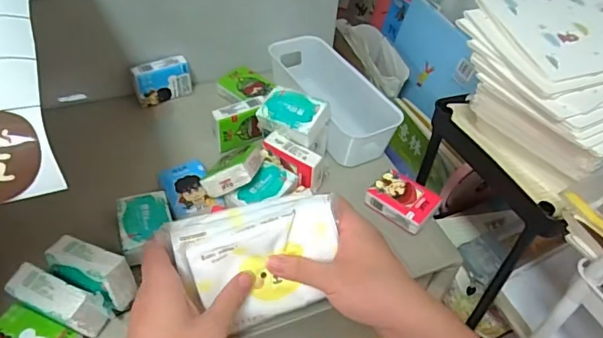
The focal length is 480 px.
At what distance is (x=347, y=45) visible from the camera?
853mm

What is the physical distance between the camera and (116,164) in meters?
0.634

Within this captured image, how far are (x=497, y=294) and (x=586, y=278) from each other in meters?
0.170

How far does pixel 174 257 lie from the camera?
1.292 ft

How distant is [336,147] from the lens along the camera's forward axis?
2.027 ft

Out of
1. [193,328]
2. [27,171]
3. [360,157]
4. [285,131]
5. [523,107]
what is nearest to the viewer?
[27,171]

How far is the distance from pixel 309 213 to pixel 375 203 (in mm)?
166

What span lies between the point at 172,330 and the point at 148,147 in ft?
1.235

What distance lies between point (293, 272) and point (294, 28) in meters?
0.438

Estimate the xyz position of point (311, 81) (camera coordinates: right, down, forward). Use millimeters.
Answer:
(16, -133, 732)

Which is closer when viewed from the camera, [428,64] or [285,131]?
[285,131]

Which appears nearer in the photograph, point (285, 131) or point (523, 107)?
point (523, 107)

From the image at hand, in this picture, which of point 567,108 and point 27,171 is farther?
point 567,108

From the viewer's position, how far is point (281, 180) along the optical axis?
554 mm

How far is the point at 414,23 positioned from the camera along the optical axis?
86.5 cm

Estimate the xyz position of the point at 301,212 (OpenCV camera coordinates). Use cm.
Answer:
(0.0, 3.7, 41.6)

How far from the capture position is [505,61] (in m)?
0.480

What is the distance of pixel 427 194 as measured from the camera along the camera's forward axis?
561 millimetres

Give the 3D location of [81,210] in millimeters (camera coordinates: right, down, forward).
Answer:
(-266, 50, 584)

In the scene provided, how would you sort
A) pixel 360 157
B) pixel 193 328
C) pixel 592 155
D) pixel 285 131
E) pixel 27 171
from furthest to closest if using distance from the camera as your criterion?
1. pixel 360 157
2. pixel 285 131
3. pixel 592 155
4. pixel 193 328
5. pixel 27 171

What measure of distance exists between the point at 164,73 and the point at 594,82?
51.5 cm

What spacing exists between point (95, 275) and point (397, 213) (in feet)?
1.030

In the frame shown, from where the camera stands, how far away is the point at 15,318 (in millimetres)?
414
